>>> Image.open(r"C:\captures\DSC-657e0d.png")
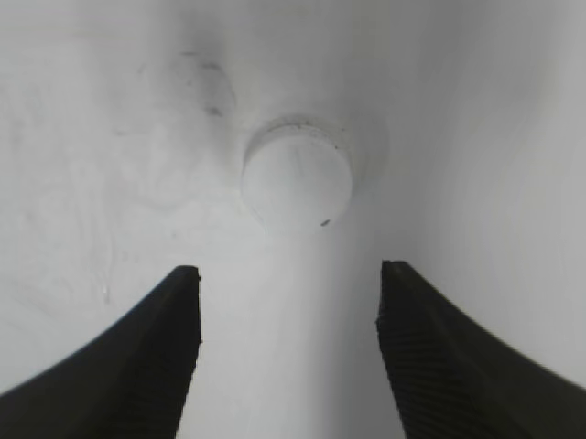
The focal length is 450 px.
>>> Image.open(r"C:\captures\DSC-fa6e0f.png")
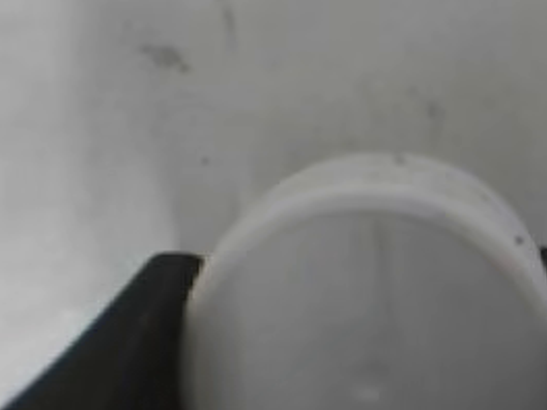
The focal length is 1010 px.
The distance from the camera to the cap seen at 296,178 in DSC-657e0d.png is 0.160 meters.
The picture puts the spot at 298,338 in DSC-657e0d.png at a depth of 0.198 meters.
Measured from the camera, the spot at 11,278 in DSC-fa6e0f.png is 0.133 meters away.
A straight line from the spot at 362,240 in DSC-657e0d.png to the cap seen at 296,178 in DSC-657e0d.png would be 0.037 meters long.
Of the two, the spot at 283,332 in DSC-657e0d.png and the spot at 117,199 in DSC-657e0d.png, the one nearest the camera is the spot at 117,199 in DSC-657e0d.png.
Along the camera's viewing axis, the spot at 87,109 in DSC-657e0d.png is 0.152 meters out.
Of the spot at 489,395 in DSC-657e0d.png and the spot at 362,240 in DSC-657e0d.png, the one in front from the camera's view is the spot at 489,395 in DSC-657e0d.png.
